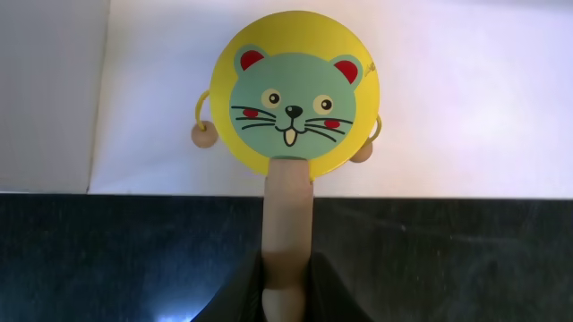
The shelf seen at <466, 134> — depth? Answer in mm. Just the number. 200
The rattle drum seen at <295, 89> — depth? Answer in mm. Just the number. 81
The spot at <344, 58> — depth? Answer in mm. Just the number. 81
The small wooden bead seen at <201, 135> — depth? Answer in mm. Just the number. 169
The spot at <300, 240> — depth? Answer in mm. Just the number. 83
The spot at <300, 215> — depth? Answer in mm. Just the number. 83
